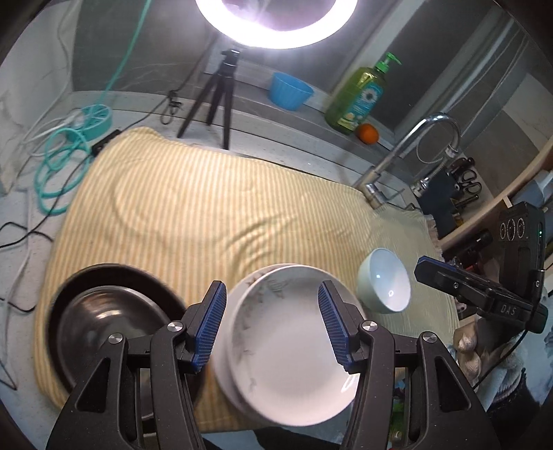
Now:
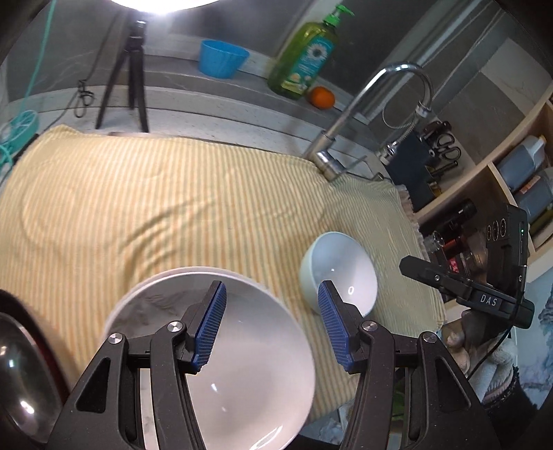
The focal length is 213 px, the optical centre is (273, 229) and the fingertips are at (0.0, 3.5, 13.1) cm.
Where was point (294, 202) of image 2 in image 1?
[350, 224]
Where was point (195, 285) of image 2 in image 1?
[299, 276]
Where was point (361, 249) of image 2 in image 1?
[400, 263]
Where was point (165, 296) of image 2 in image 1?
[278, 282]
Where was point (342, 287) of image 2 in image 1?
[385, 292]
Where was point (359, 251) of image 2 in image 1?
[399, 265]
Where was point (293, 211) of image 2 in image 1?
[349, 230]
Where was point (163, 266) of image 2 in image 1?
[261, 262]
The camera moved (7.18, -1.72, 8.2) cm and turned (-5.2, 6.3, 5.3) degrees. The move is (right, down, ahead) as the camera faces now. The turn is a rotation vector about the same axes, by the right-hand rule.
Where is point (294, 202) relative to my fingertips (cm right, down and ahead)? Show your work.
Same point in image 1: (350, 224)
Lens distortion: too large to triangulate
Depth ~ 33.8 cm
Right of the camera ~ 3.5 cm
Down from the camera ~ -4.4 cm
From the fingertips = (right, down, depth) - fingertips = (3.5, -4.4, 33.8) - (0.0, 3.5, 13.1) = (3.5, -7.9, 20.7) cm
If I closed now, would that point be between the fingertips? no
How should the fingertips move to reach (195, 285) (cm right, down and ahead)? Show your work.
Same point in image 1: (299, 276)
Lens distortion: too large to triangulate
Depth ~ 16.3 cm
Right of the camera ~ -6.4 cm
Down from the camera ~ 4.6 cm
From the fingertips = (right, down, depth) - fingertips = (-6.4, 4.6, 16.3) - (0.0, 3.5, 13.1) = (-6.4, 1.1, 3.2) cm
If I closed now, would that point be between the fingertips? no
